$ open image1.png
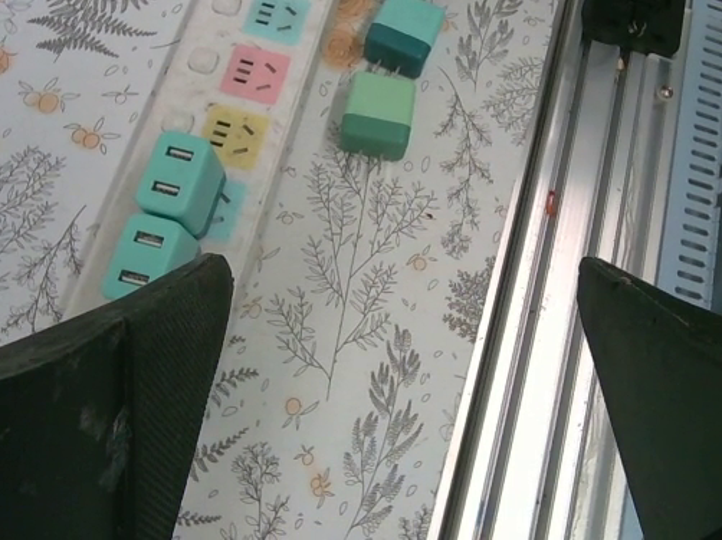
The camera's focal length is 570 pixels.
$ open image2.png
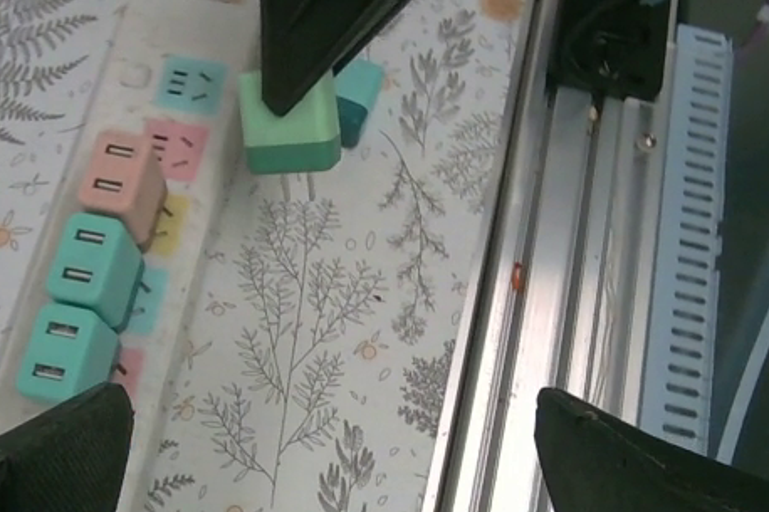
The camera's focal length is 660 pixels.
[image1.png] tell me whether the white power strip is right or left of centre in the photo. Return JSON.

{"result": "left"}

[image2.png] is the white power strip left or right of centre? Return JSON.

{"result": "left"}

